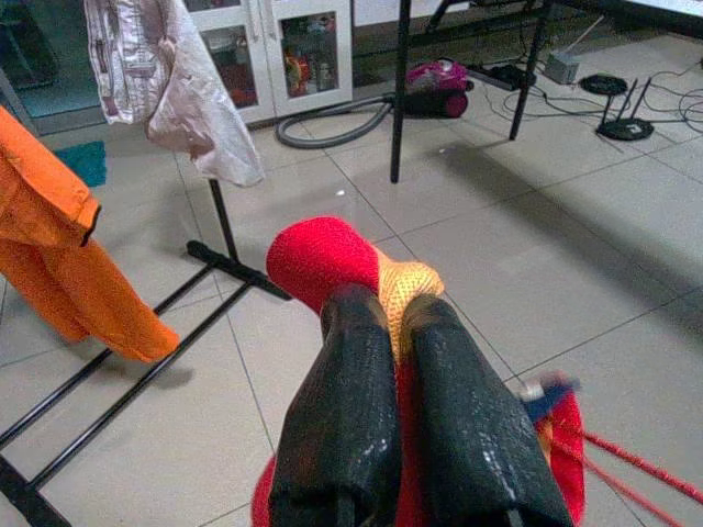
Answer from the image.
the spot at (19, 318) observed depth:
105.0 cm.
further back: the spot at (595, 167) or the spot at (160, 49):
The spot at (595, 167).
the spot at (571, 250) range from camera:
118.6 cm.
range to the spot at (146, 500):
79.9 cm.
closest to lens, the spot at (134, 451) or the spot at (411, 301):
The spot at (411, 301).
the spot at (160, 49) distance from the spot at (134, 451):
73.4 cm.
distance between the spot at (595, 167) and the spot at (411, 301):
158.3 cm.
